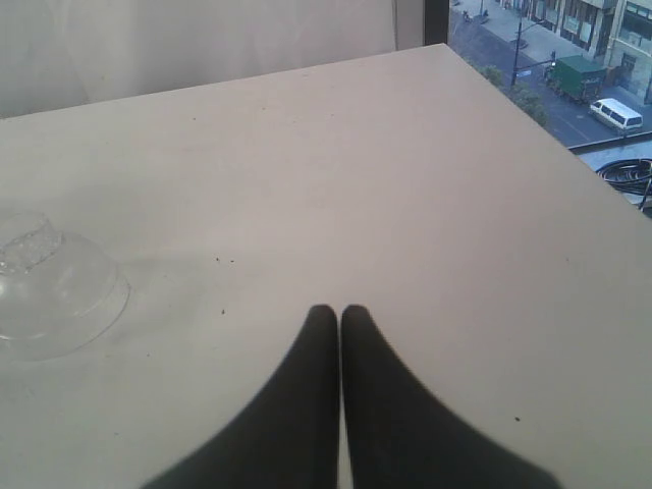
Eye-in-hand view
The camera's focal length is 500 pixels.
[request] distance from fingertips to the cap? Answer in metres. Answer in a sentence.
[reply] The distance from the fingertips to the cap is 0.301 m.
